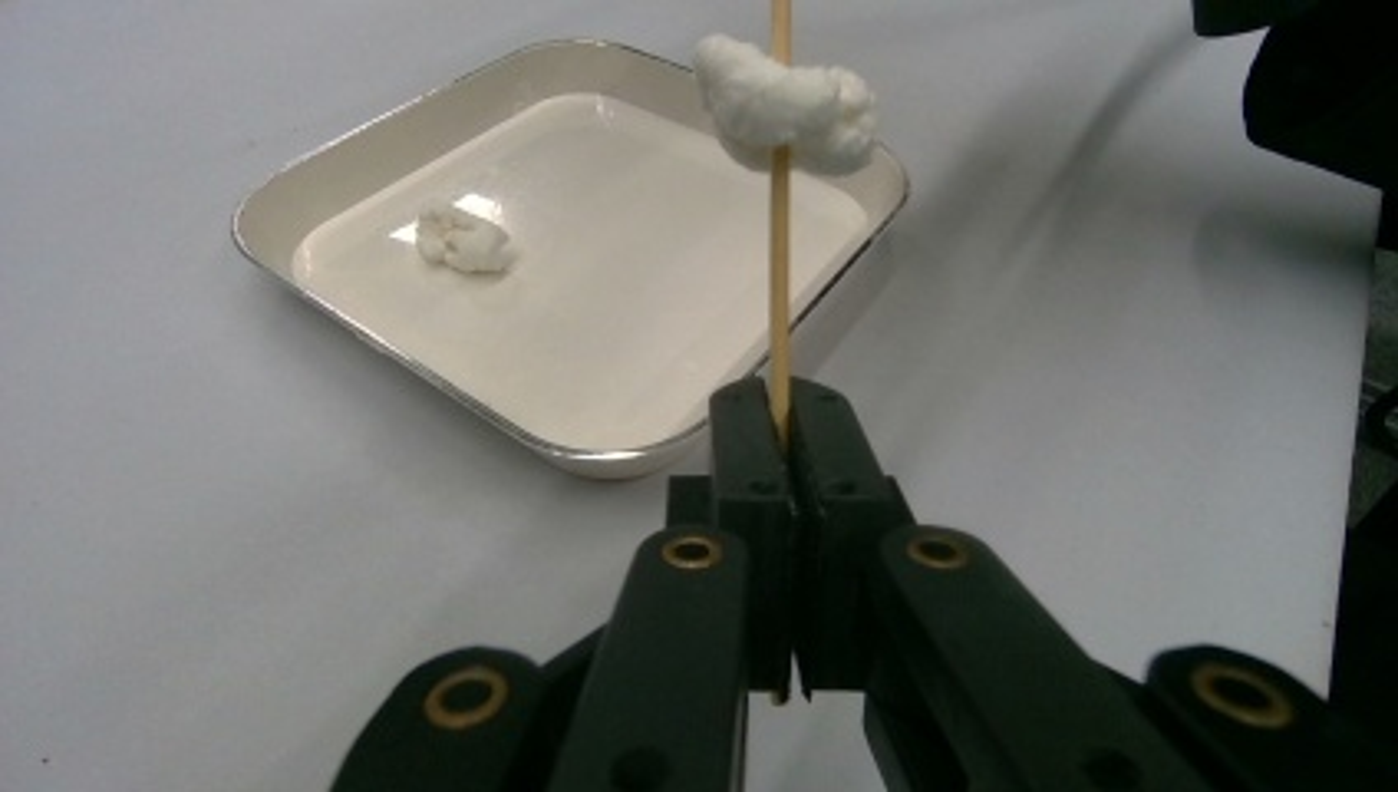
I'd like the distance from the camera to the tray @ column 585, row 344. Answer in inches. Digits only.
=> 7.4
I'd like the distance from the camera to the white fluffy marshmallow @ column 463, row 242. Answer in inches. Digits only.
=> 7.7
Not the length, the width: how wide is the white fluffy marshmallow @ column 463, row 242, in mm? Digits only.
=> 15
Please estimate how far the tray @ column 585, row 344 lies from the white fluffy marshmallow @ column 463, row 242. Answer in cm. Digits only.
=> 4.6
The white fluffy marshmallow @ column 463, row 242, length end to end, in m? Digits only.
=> 0.028
